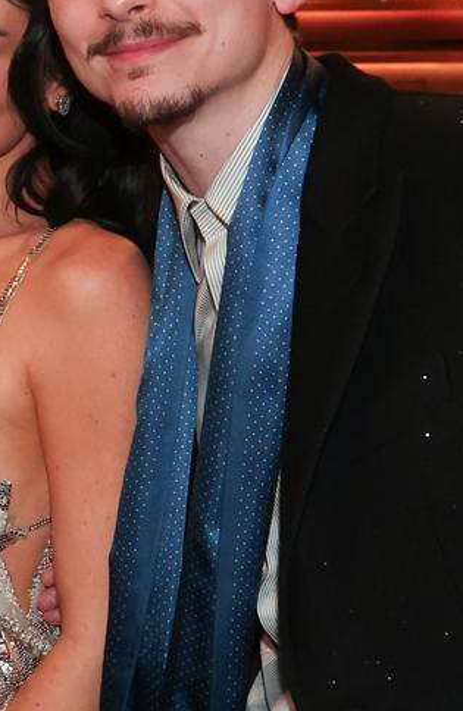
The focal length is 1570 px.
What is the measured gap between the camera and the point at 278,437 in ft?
4.94

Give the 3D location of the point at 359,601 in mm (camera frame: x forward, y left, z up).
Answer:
(1354, -110, -212)

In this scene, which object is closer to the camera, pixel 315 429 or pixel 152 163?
pixel 315 429

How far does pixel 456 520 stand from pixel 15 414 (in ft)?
1.76

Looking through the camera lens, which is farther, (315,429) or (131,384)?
(131,384)

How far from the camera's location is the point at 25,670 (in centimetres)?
171

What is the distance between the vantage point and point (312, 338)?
1.40 meters

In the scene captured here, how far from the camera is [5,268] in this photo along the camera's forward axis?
5.73 feet

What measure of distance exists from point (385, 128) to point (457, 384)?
27cm

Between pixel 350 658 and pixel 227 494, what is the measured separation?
23 cm

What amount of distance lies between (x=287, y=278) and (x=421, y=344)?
212mm

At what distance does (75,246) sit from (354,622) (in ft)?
1.87

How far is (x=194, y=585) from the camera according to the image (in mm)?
1553

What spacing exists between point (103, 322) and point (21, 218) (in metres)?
0.22

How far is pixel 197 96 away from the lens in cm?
148

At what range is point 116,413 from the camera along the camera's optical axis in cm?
162

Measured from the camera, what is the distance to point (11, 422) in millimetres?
1666

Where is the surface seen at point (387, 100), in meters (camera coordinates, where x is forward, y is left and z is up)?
(1.50, -0.15, 0.24)

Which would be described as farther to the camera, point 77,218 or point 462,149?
point 77,218

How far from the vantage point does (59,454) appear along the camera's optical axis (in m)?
1.61

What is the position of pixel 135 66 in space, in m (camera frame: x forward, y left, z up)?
(1.47, 0.09, 0.27)
